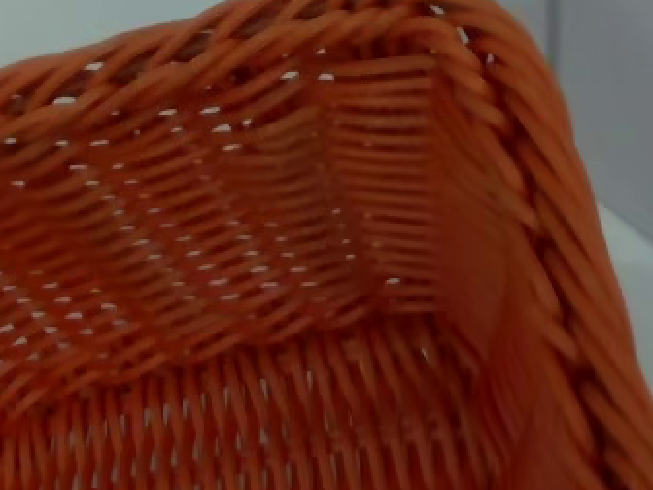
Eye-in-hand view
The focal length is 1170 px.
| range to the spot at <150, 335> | 34.3 cm |
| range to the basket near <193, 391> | 34.4 cm |
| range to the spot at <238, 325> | 34.2 cm |
